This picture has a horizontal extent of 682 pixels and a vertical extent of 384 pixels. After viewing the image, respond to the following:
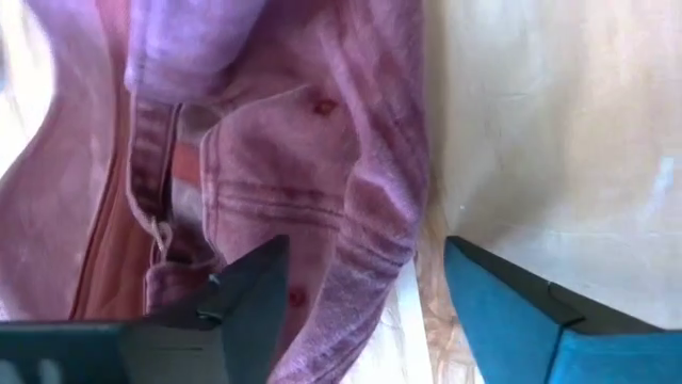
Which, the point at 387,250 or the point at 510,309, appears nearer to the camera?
the point at 510,309

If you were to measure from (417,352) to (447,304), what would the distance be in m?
0.022

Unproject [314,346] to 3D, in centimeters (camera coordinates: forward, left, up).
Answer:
(10.6, 0.9, -4.7)

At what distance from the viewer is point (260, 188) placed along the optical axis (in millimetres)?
116

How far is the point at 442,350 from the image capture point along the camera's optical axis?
115mm

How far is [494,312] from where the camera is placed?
8.0 centimetres

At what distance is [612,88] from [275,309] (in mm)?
100

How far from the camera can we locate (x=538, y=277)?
0.256ft

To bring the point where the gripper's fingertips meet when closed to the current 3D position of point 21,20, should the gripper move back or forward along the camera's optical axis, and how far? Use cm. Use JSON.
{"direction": "forward", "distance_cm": 8.5}

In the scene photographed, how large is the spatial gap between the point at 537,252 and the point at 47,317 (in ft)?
0.595

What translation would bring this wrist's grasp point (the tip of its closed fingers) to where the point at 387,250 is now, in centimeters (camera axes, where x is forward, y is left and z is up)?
(-0.6, -0.3, 0.2)

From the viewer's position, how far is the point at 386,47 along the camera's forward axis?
96 mm

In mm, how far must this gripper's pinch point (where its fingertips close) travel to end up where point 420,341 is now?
37

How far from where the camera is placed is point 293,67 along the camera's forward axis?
114 millimetres

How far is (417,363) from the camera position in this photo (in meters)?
0.120

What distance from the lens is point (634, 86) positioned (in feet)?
0.268

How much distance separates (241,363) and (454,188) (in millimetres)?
74

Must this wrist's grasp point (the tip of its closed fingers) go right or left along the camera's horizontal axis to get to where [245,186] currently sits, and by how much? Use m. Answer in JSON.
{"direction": "left", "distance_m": 0.043}

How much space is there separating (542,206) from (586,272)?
0.069 feet

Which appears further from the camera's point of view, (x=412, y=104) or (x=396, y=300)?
(x=396, y=300)

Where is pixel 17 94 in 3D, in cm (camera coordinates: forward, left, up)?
(21.1, 20.2, 6.2)

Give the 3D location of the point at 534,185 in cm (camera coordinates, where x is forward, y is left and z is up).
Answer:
(9.5, -5.3, 0.3)

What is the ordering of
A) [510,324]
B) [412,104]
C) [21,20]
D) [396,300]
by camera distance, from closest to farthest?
[510,324]
[412,104]
[396,300]
[21,20]

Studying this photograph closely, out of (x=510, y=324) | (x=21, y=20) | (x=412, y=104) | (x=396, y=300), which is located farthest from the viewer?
(x=21, y=20)

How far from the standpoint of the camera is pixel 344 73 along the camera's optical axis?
0.334 feet

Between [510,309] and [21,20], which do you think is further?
[21,20]
